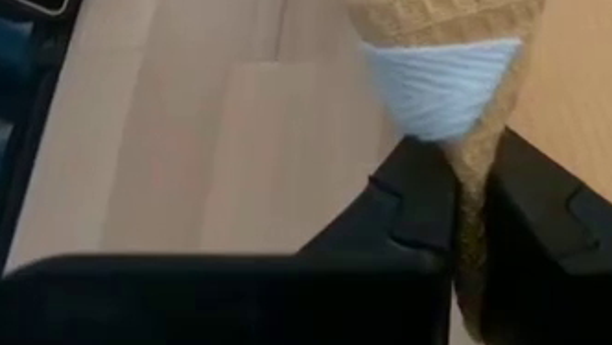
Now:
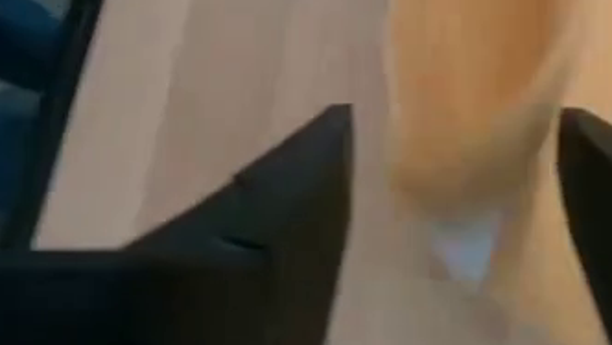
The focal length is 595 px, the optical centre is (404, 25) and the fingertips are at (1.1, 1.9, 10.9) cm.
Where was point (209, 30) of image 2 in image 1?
[154, 102]
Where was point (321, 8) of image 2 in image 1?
[258, 78]
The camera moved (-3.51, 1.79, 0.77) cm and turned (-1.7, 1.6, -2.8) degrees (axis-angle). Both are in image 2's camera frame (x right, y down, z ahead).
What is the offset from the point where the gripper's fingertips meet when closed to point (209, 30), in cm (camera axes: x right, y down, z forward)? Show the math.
Match in image 1: (154, 102)
Lens distortion: small
Corrected for the turn = (154, 102) rotated by (1.7, -1.6, 2.8) degrees = (132, 72)
Parallax in x = 132 - 209 = -77 px
Pixels from centre = 132 - 404 = -272 px
Depth = (focal length · move right - pixels from centre · move ahead) / parallax = (595 · (-3.51) - (-272) · 0.77) / (-77) = (-2088.45 - (-209.44)) / (-77) = -1879.01 / (-77) = 24.4 cm
Right of the camera = (x - centre x) · depth / focal length = (209 - 404) · 24.4 / 595 = -8.0 cm
Down from the camera = (y - centre y) · depth / focal length = (30 - 25) · 24.4 / 595 = 0.2 cm
From the fingertips = (right, down, depth) - fingertips = (-8.0, 0.2, 24.4) - (1.1, 1.9, 10.9) = (-9.1, -1.7, 13.5) cm
Between the fingers? no
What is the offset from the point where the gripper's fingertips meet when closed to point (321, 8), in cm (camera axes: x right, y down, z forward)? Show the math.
Match in image 1: (258, 78)
Lens distortion: small
Corrected for the turn = (258, 78) rotated by (1.7, -1.6, 2.8) degrees = (239, 53)
Parallax in x = 239 - 321 = -82 px
Pixels from centre = 239 - 404 = -165 px
Depth = (focal length · move right - pixels from centre · move ahead) / parallax = (595 · (-3.51) - (-165) · 0.77) / (-82) = (-2088.45 - (-127.05)) / (-82) = -1961.4 / (-82) = 23.9 cm
Right of the camera = (x - centre x) · depth / focal length = (321 - 404) · 23.9 / 595 = -3.3 cm
Down from the camera = (y - centre y) · depth / focal length = (8 - 25) · 23.9 / 595 = -0.7 cm
From the fingertips = (right, down, depth) - fingertips = (-3.3, -0.7, 23.9) - (1.1, 1.9, 10.9) = (-4.4, -2.6, 13.0) cm
Between the fingers? no
